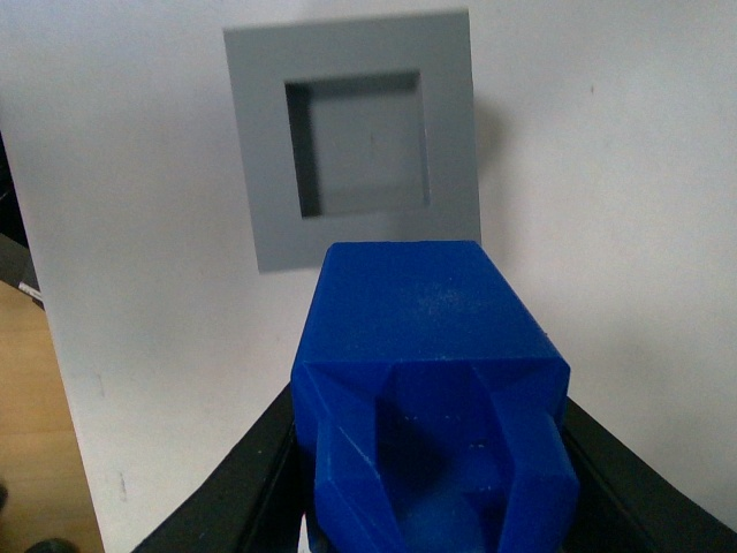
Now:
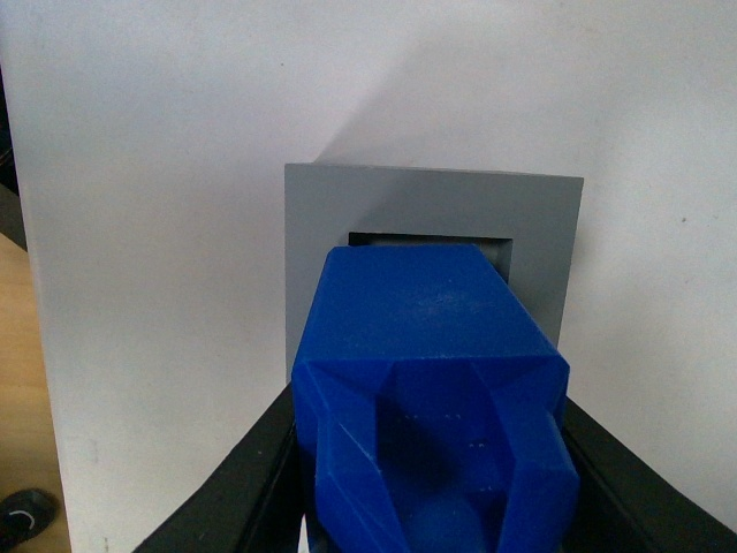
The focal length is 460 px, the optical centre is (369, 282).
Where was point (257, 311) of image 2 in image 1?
[230, 226]
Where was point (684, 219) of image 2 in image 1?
[594, 91]
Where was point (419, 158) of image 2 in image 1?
hidden
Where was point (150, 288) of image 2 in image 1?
[132, 218]
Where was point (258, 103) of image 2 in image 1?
[205, 36]
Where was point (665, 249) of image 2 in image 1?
[582, 120]
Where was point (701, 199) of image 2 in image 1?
[605, 71]
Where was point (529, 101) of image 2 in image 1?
hidden
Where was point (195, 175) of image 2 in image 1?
[159, 108]
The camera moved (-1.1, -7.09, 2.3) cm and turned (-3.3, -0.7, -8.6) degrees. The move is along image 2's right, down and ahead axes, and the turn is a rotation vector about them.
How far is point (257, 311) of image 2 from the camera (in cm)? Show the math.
Match in image 1: (230, 226)
Lens distortion: small
Corrected for the turn = (230, 226) rotated by (3.3, 0.7, 8.6) degrees = (247, 179)
Parallax in y = 179 - 311 = -132 px
Pixels from centre = 179 - 282 = -103 px
Depth = (focal length * move down - pixels from centre * move ahead) / parallax = (460 * (-7.09) - (-103) * 2.3) / (-132) = (-3261.4 - (-236.9)) / (-132) = -3024.5 / (-132) = 22.9 cm
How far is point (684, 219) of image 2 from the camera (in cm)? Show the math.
Match in image 1: (594, 91)
Lens distortion: small
Corrected for the turn = (594, 91) rotated by (3.3, 0.7, 8.6) degrees = (635, 96)
Parallax in y = 96 - 219 = -123 px
Pixels from centre = 96 - 282 = -186 px
Depth = (focal length * move down - pixels from centre * move ahead) / parallax = (460 * (-7.09) - (-186) * 2.3) / (-123) = (-3261.4 - (-427.8)) / (-123) = -2833.6 / (-123) = 23.0 cm
